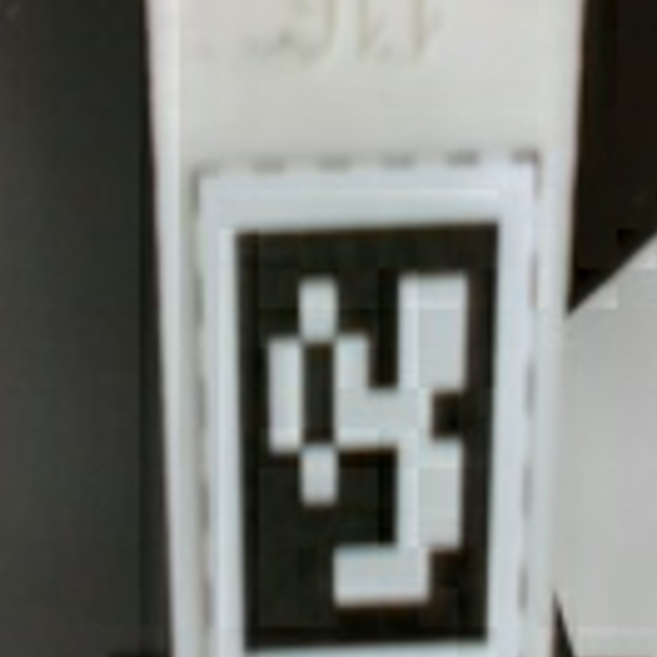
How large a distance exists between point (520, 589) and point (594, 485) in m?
0.09

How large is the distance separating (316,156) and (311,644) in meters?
0.02

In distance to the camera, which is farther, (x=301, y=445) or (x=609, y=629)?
(x=609, y=629)

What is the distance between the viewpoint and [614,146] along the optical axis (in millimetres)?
137

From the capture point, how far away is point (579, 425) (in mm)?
147

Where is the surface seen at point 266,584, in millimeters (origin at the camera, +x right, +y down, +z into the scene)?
(-5, 12, 68)

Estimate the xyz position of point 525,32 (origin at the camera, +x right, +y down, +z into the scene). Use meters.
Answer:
(0.015, -0.013, 0.061)

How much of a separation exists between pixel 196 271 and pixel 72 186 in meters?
0.07

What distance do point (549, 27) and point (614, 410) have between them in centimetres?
9.5

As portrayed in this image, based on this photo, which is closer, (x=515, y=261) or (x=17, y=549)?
(x=515, y=261)

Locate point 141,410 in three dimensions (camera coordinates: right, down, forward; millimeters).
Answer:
(-33, 8, 140)

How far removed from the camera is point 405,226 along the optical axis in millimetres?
63

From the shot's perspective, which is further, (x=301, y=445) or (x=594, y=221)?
(x=594, y=221)

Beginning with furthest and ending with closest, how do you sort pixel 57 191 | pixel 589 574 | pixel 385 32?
1. pixel 589 574
2. pixel 57 191
3. pixel 385 32

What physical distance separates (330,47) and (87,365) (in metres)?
0.09

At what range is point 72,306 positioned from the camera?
134mm

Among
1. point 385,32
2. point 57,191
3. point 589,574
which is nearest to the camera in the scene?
point 385,32

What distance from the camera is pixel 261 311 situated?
0.209 ft

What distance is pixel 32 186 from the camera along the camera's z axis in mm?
130

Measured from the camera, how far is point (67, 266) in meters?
0.13

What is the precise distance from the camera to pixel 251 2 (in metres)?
0.06

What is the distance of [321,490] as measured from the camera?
6.7 centimetres
